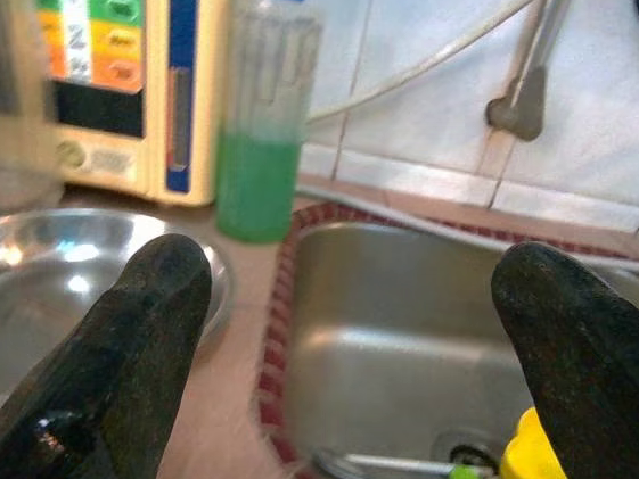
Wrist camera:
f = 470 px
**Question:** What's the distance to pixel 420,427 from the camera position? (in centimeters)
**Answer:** About 42.0 cm

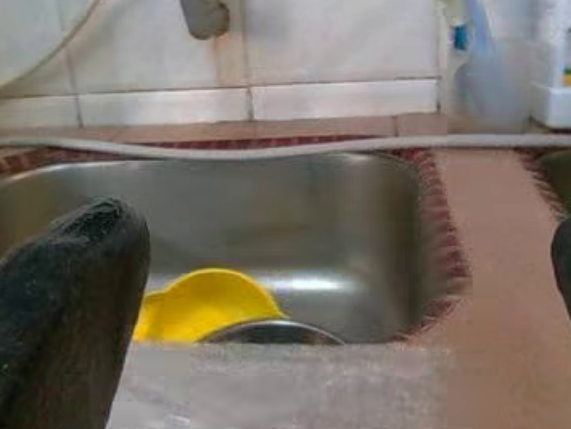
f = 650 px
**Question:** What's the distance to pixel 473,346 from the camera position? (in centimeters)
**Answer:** About 28.5 cm

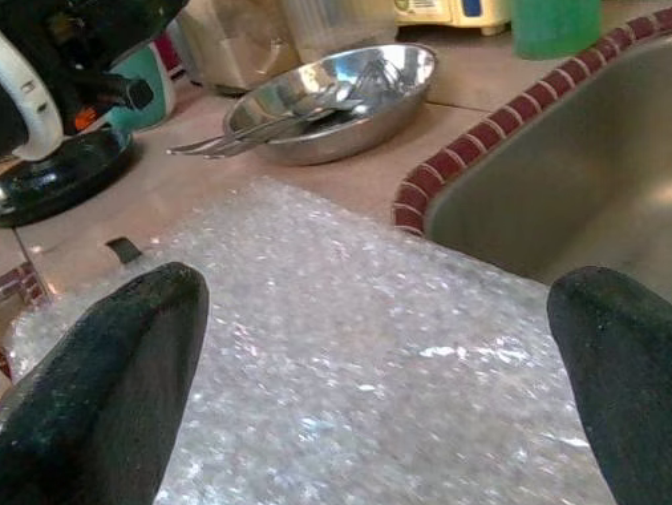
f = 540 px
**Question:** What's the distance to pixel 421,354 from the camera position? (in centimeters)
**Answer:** About 17.3 cm

